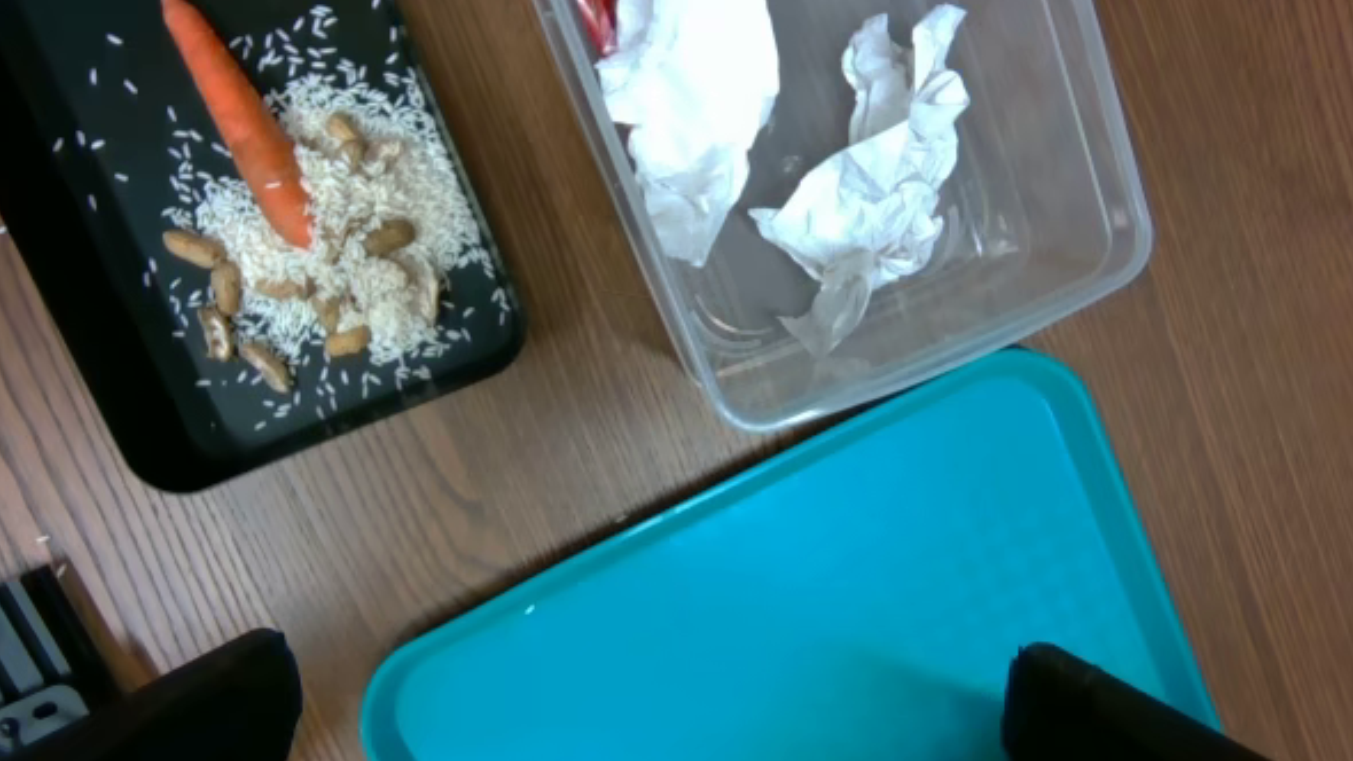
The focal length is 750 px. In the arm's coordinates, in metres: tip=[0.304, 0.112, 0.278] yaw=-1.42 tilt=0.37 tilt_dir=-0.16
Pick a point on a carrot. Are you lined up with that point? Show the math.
Carrot: at (262, 147)
Going straight down, the gripper lands at: (586, 417)
Error right in the picture ≈ -0.141 m
Error up in the picture ≈ 0.121 m
Picture right, in the arm's axes = (cos(yaw), sin(yaw)) = (cos(-1.42), sin(-1.42)) = (0.150, -0.989)
Picture up, in the arm's axes = (-sin(yaw), cos(yaw)) = (0.989, 0.150)
Move = error right × picture right + error up × picture up = -0.141 × (0.150, -0.989) + 0.121 × (0.989, 0.150) = (0.099, 0.158) m
New position = tip + move = (0.304, 0.112) + (0.099, 0.158) = (0.403, 0.270) m
Distance to move = √(0.099² + 0.158²) = 0.186 m
Lined up (within 0.02 m)? 0.186 ≥ 0.02, so no
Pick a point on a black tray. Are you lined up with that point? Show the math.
Black tray: at (12, 49)
Going straight down, the gripper lands at: (586, 417)
Error right in the picture ≈ -0.255 m
Error up in the picture ≈ 0.165 m
Picture right, in the arm's axes = (cos(yaw), sin(yaw)) = (cos(-1.42), sin(-1.42)) = (0.150, -0.989)
Picture up, in the arm's axes = (-sin(yaw), cos(yaw)) = (0.989, 0.150)
Move = error right × picture right + error up × picture up = -0.255 × (0.150, -0.989) + 0.165 × (0.989, 0.150) = (0.125, 0.277) m
New position = tip + move = (0.304, 0.112) + (0.125, 0.277) = (0.429, 0.389) m
Distance to move = √(0.125² + 0.277²) = 0.304 m
Lined up (within 0.02 m)? 0.304 ≥ 0.02, so no
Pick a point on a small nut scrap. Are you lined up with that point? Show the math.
Small nut scrap: at (255, 354)
Going straight down, the gripper lands at: (586, 417)
Error right in the picture ≈ -0.156 m
Error up in the picture ≈ 0.030 m
Picture right, in the arm's axes = (cos(yaw), sin(yaw)) = (cos(-1.42), sin(-1.42)) = (0.150, -0.989)
Picture up, in the arm's axes = (-sin(yaw), cos(yaw)) = (0.989, 0.150)
Move = error right × picture right + error up × picture up = -0.156 × (0.150, -0.989) + 0.030 × (0.989, 0.150) = (0.006, 0.159) m
New position = tip + move = (0.304, 0.112) + (0.006, 0.159) = (0.310, 0.271) m
Distance to move = √(0.006² + 0.159²) = 0.159 m
Lined up (within 0.02 m)? 0.159 ≥ 0.02, so no
